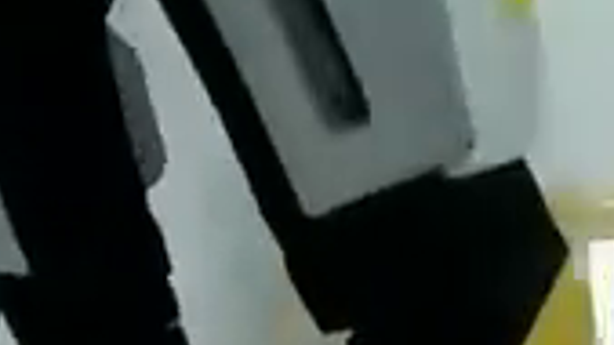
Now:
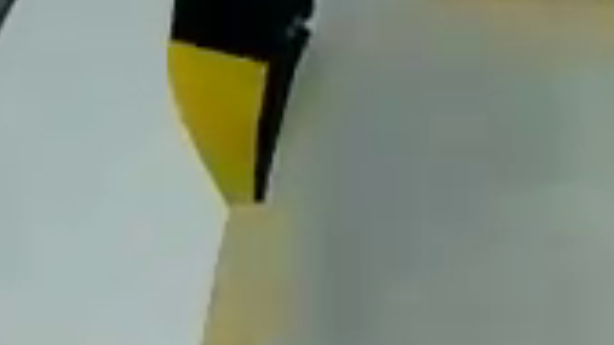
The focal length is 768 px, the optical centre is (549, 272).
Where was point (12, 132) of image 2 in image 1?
hidden
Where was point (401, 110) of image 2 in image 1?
hidden
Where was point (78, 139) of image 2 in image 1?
hidden
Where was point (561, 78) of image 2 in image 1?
hidden
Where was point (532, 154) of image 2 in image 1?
hidden
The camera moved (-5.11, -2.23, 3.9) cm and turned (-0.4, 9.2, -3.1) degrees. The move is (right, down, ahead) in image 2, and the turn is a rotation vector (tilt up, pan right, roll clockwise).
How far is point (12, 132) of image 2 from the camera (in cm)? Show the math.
In image 1: hidden, so can't triangulate
Depth by eye ≈ 21.9 cm
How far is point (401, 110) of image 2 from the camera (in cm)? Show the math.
In image 1: hidden, so can't triangulate
Depth by eye ≈ 17.2 cm
